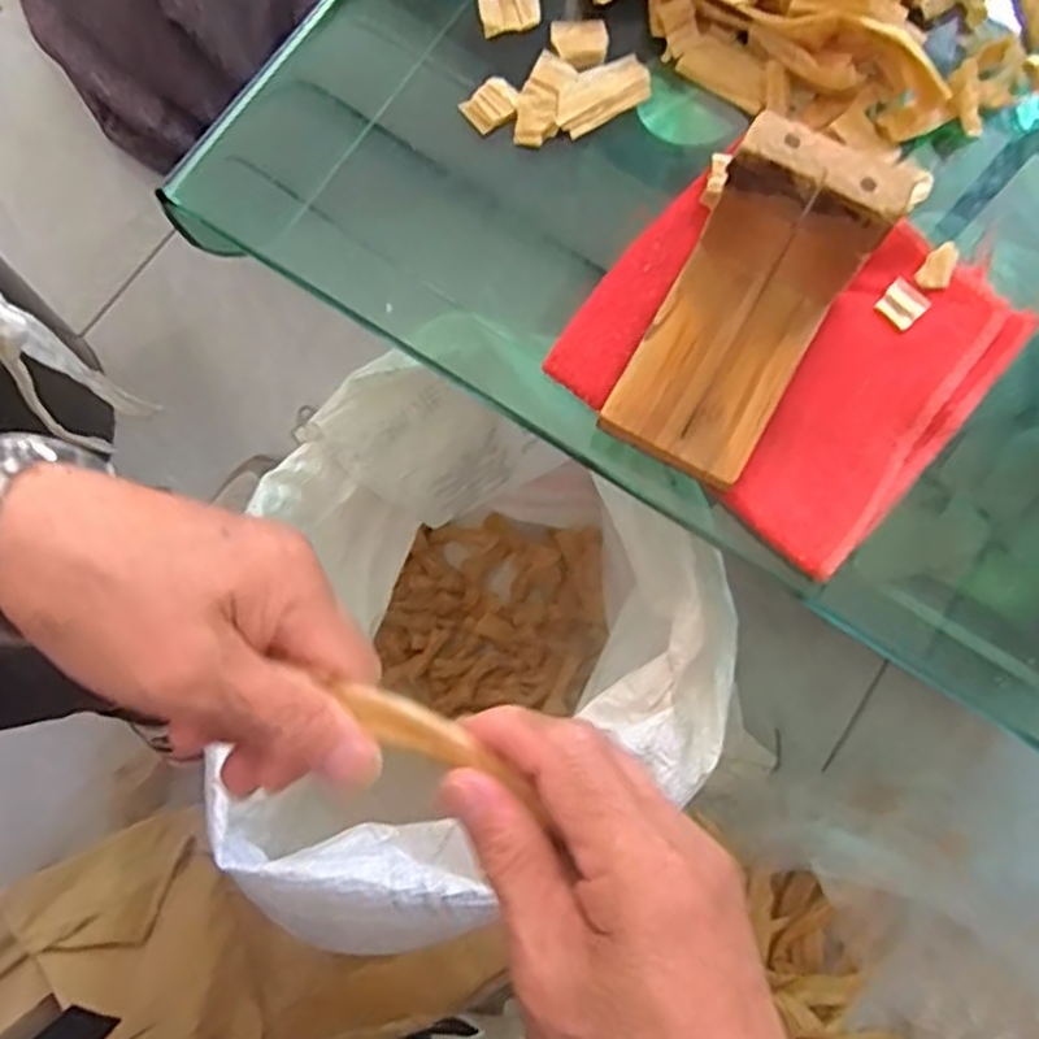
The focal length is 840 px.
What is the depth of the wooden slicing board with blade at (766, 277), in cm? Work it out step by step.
Edges: (849, 147), (660, 460)
Actual span ≈ 13.5 cm
Span in pixels = √((849 - 660)² + (460 - 147)²) = 366 px
Distance = focal length · actual span / span in pixels = 840 · 13.5 / 366 = 31.0 cm
